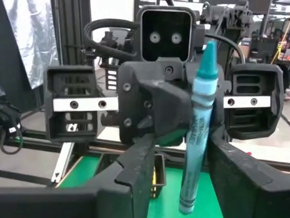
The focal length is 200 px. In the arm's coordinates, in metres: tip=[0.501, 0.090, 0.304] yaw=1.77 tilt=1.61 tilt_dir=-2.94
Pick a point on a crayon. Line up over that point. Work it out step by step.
Crayon: pixel (197, 125)
Going straight down, the gripper lands at: (184, 146)
Offset right in the picture ≈ 0.003 m
Offset up in the picture ≈ -0.015 m (measured parallel to the ground, though from here the point appears above the landing spot)
Picture right, in the arm's axes = (cos(yaw), sin(yaw)) = (cos(1.77), sin(1.77)) = (-0.198, 0.980)
Picture up, in the arm's axes = (-sin(yaw), cos(yaw)) = (-0.980, -0.198)
Move = offset right · picture right + offset up · picture up = 0.003 · (-0.198, 0.980) + (-0.015) · (-0.980, -0.198) = (0.014, 0.006) m
Goal = tip + move = (0.501, 0.090) + (0.014, 0.006) = (0.515, 0.096) m
Distance to move = √(0.014² + 0.006²) = 0.015 m
Lined up before moving (within 0.02 m)? 0.015 < 0.02, so yes
